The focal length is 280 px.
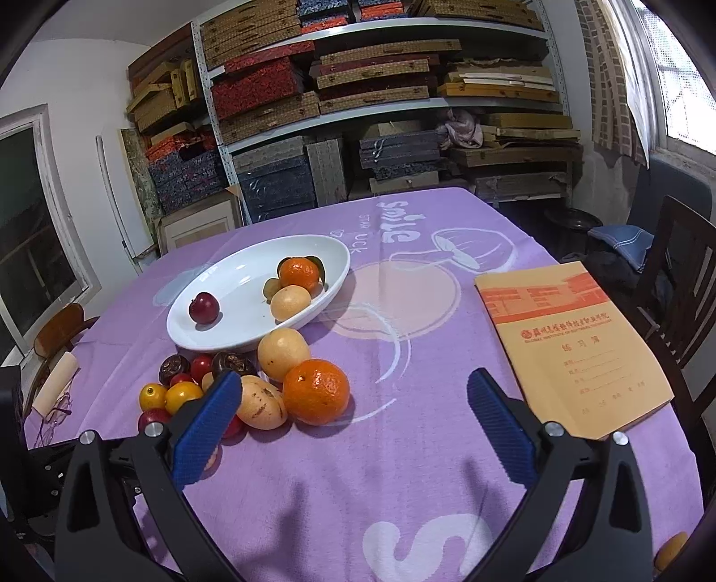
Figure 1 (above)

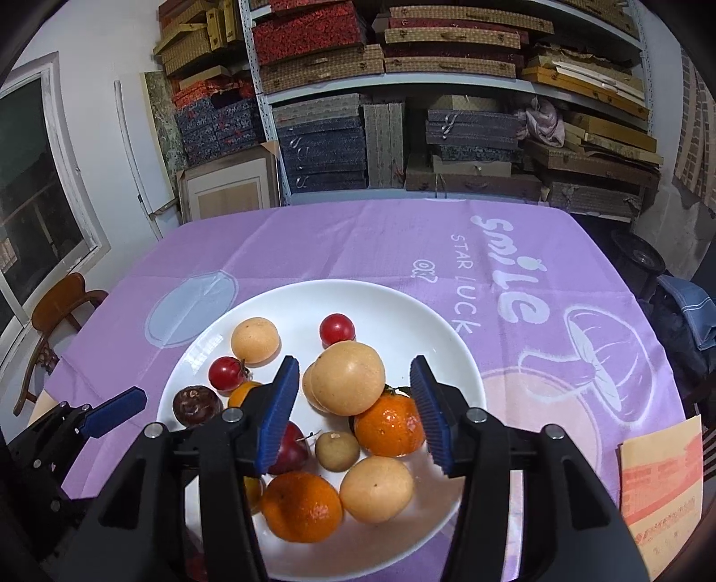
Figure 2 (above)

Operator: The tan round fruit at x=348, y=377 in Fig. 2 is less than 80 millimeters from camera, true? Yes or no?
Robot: no
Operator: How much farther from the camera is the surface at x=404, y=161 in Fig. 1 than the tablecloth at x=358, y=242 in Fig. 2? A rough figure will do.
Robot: 823 millimeters
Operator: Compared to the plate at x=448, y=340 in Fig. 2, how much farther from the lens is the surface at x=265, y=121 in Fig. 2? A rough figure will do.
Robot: about 838 millimeters
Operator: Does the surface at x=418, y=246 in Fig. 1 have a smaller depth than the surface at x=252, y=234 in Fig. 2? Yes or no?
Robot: yes
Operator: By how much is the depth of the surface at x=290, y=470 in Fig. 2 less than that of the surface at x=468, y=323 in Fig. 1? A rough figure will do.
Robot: 95 millimeters
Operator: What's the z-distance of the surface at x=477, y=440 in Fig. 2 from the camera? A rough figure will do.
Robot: about 61 millimeters
